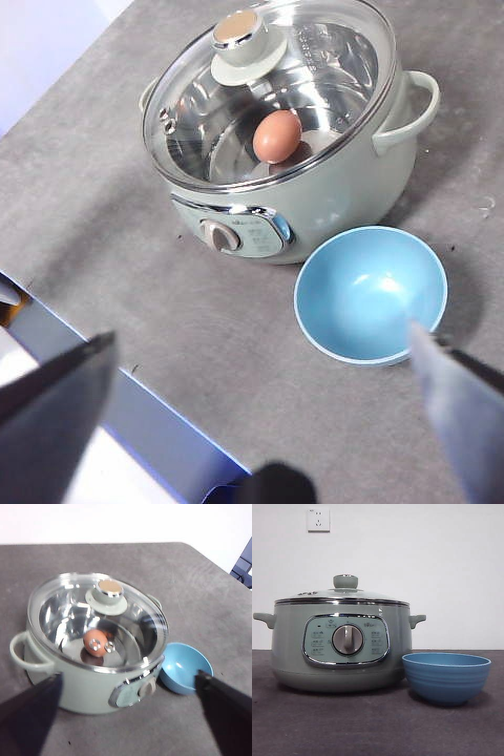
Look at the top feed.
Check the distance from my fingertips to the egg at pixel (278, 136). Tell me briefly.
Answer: The egg at pixel (278, 136) is 13.7 inches away.
